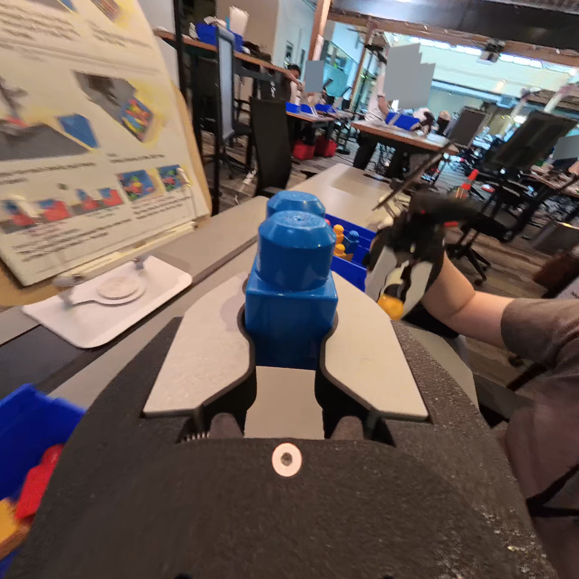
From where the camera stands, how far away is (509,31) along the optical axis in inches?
159.68

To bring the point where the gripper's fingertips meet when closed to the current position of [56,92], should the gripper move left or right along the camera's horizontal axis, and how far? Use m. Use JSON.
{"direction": "left", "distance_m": 0.246}

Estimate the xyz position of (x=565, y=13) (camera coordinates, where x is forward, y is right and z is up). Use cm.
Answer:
(371.7, 422.4, 421.9)

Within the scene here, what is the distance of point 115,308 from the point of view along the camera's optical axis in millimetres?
423

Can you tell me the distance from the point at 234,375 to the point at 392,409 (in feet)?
0.145

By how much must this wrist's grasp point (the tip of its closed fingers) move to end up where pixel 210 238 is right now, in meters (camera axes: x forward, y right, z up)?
(0.519, -0.215, 0.132)

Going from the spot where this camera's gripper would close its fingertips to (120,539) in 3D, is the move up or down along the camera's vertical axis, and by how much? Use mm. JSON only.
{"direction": "down", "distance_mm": 48}

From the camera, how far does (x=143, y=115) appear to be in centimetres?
33.9

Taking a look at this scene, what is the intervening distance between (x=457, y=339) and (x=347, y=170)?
62.24 inches

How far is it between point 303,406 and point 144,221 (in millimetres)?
361

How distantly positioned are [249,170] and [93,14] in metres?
3.266

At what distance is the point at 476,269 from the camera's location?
7.392ft

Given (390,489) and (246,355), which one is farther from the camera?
(246,355)

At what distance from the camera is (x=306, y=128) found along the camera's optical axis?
14.625 ft

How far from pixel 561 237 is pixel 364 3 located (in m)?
5.382

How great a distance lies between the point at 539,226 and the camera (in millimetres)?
4028

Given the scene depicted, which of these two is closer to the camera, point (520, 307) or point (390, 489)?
point (390, 489)

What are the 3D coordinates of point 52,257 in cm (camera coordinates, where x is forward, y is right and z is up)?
(26.9, -26.3, 3.6)

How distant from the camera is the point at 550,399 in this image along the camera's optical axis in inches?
14.69

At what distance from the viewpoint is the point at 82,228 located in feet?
0.954

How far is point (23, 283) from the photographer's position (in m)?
0.251

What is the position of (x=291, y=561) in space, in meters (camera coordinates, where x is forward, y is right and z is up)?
(0.038, 0.000, -0.042)

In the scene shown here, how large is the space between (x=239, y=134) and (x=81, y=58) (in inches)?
117.91

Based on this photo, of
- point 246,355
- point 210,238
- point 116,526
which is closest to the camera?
point 116,526

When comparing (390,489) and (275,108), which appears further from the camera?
(275,108)

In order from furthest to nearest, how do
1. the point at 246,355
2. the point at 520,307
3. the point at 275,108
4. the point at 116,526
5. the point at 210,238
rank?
the point at 275,108 > the point at 210,238 > the point at 520,307 > the point at 246,355 > the point at 116,526

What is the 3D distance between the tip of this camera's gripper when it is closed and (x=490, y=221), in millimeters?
2532
